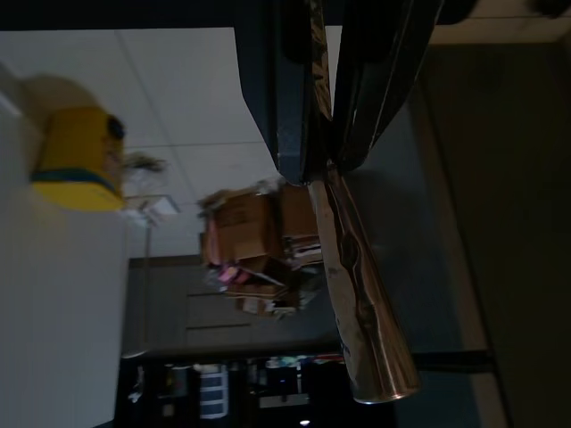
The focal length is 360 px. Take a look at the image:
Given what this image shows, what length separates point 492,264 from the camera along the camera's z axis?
749 millimetres

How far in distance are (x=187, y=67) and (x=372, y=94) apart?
86.5cm

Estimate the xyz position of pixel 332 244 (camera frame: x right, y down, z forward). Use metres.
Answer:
(0.012, 0.006, 0.087)

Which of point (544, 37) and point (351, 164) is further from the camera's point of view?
point (544, 37)

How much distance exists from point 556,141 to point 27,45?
1226 mm

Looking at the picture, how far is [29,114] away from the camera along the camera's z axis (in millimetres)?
850

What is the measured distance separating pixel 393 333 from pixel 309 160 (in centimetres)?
4.6

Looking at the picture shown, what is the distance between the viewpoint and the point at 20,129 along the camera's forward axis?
2.682ft

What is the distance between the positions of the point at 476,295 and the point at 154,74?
884mm

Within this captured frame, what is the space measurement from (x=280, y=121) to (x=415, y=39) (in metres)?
0.029

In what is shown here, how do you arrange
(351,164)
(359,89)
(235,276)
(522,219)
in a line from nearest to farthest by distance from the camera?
1. (359,89)
2. (351,164)
3. (522,219)
4. (235,276)

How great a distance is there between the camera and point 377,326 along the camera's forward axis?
7.9 cm

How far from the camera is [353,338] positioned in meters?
0.080

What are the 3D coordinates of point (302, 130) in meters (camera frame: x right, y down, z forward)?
(0.004, -0.019, 0.075)

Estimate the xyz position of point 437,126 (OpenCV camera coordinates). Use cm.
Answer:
(36.9, -22.6, 83.2)

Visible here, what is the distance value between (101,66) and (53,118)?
211mm

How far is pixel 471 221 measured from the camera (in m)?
0.773

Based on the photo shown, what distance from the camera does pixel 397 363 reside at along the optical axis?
0.249 ft

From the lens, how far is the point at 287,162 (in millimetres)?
87

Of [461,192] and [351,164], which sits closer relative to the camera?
[351,164]

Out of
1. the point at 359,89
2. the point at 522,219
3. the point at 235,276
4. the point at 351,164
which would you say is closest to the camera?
the point at 359,89

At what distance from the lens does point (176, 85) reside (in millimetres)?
871

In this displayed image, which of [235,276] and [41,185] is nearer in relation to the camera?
[41,185]
